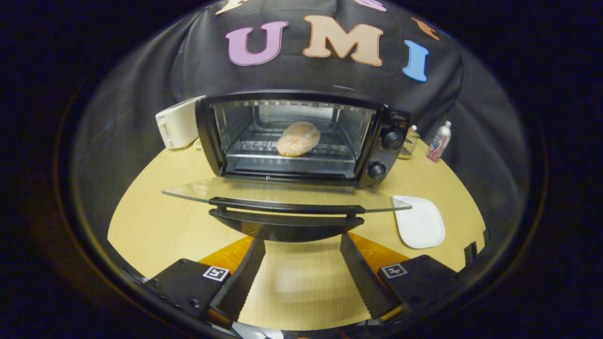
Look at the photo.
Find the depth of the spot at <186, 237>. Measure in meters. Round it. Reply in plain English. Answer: The spot at <186, 237> sits 0.18 m from the camera.
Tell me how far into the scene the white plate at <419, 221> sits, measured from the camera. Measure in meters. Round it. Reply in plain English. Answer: The camera sees the white plate at <419, 221> at a depth of 0.24 m.
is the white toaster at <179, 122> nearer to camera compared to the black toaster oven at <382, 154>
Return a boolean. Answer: false
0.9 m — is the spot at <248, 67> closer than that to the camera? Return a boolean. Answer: true
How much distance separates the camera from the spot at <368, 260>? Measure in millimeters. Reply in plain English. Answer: The distance from the camera to the spot at <368, 260> is 86 mm.
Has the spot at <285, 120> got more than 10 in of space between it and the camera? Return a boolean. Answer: true
